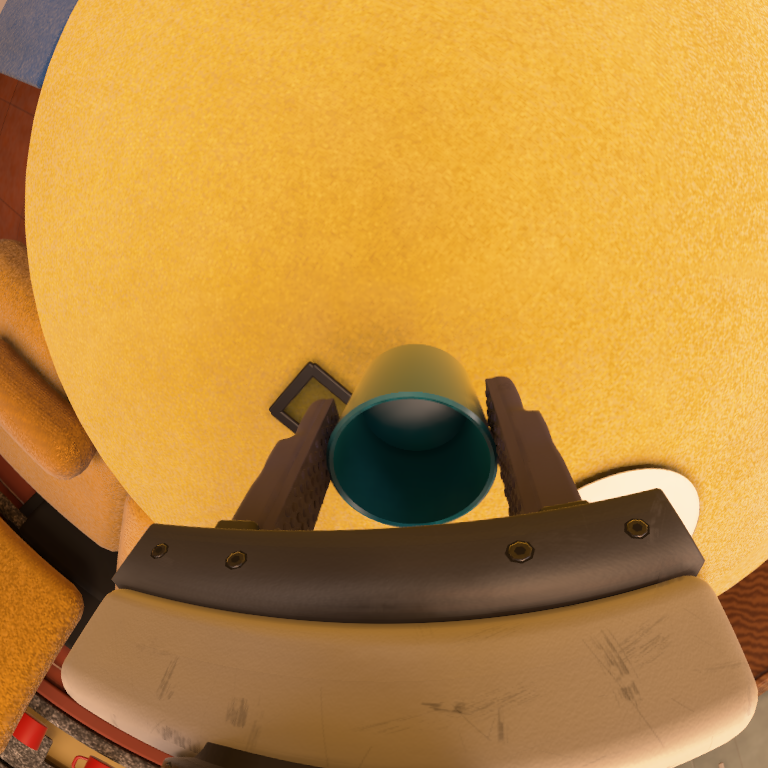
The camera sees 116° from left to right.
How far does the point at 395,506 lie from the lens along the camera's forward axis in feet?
0.484

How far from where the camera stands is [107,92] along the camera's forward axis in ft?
0.719

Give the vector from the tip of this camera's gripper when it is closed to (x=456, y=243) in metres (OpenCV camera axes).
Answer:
(0.043, -0.116, 0.115)

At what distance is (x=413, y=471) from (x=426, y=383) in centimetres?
6.0

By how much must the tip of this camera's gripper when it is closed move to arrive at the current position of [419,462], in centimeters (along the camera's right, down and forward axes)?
(0.5, 2.6, 2.0)

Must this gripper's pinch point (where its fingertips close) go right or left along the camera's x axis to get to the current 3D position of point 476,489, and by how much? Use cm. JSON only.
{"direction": "right", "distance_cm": 2.3}

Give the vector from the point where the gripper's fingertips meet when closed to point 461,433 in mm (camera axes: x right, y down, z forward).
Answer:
(24, 12, 18)

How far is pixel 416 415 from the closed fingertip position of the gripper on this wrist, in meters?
0.020

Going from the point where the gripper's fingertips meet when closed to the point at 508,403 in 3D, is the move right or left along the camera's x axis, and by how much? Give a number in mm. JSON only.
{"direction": "right", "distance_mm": 30}

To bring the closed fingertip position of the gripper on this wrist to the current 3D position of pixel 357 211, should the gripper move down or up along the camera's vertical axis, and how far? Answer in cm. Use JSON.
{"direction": "up", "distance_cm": 14.0}

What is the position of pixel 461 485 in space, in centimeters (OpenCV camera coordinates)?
(3.1, 4.1, 14.5)

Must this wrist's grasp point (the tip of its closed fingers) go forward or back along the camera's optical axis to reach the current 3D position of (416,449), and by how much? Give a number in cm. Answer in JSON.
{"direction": "forward", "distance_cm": 2.8}

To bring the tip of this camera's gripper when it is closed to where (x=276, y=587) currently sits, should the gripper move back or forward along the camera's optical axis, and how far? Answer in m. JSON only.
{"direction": "back", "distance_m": 0.097}

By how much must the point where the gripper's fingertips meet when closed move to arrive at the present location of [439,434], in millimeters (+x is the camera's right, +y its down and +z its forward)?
(15, 13, 23)

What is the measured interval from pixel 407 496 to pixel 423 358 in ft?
0.189

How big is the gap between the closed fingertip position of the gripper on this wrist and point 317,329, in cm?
17.9

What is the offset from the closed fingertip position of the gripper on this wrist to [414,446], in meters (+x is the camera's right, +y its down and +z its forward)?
(0.003, 0.019, 0.027)

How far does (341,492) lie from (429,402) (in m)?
0.058

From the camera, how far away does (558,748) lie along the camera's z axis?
24 millimetres

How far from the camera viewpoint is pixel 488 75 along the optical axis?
207 millimetres
